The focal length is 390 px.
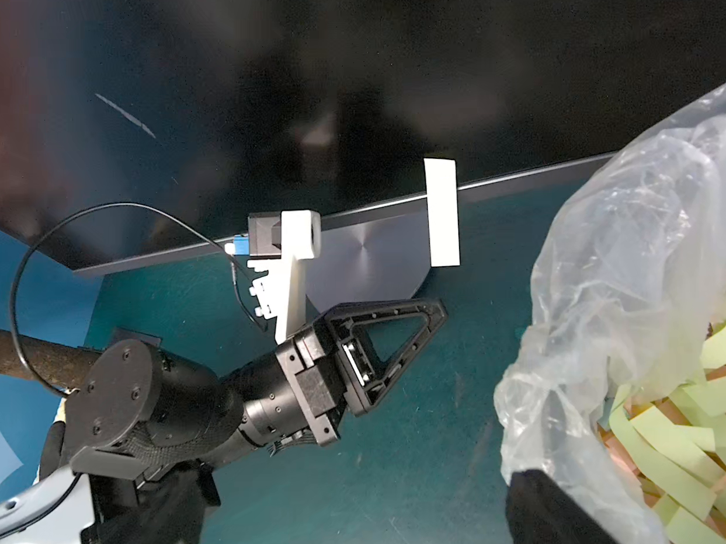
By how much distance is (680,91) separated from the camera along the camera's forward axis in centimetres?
21.1

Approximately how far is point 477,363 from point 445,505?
0.445ft

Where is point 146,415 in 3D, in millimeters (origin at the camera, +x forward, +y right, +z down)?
(210, -120, 74)

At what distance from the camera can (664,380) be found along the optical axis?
0.783ft

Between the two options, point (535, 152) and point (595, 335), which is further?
point (535, 152)

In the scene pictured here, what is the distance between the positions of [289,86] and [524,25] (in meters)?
0.126

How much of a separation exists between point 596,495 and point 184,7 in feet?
0.869

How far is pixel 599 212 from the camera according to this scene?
161mm

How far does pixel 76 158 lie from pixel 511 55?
0.311m

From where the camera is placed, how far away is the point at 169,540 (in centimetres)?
8.3

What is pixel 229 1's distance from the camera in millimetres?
196

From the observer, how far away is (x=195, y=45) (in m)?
0.216

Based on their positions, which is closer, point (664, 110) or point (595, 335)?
point (595, 335)

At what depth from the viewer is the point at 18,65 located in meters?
0.232

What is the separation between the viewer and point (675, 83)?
208 mm

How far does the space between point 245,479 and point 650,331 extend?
476 mm

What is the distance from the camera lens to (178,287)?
69.5 cm

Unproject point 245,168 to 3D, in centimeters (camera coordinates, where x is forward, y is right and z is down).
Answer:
(28.9, -8.8, -7.2)

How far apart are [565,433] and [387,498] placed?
329 mm

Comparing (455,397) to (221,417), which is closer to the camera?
(221,417)

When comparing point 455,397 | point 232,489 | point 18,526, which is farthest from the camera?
point 232,489

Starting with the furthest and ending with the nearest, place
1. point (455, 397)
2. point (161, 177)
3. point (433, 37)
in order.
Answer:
point (455, 397) → point (161, 177) → point (433, 37)

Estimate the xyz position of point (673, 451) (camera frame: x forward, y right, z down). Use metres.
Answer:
(0.258, 0.197, 0.107)
